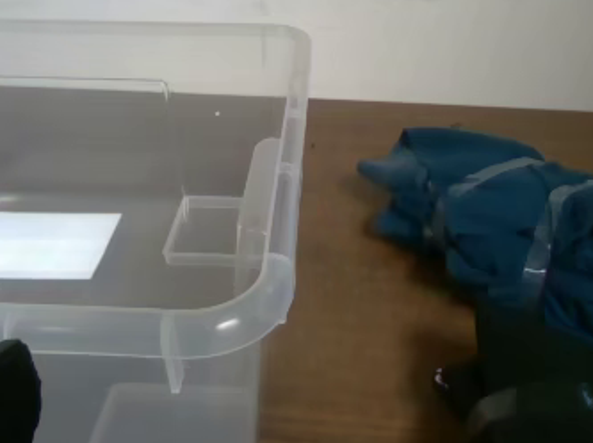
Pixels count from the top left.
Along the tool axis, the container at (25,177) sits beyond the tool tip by 32 cm.
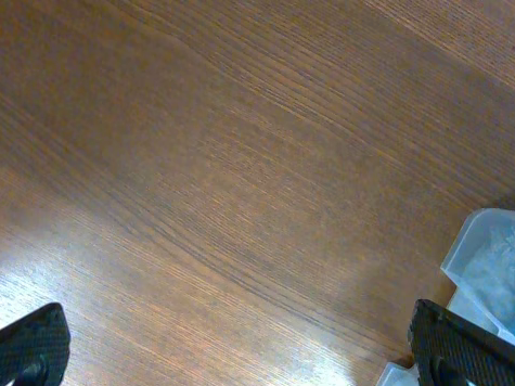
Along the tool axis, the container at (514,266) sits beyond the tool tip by 13 cm.
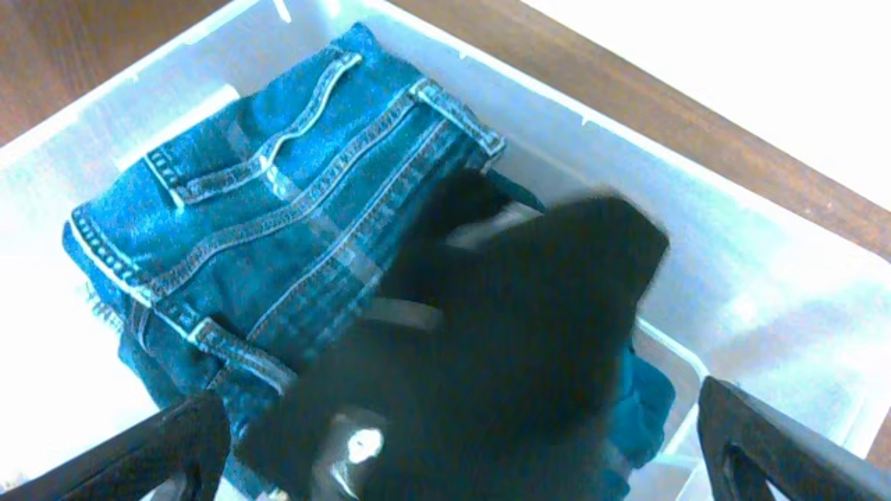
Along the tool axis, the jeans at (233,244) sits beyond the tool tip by 15 cm.
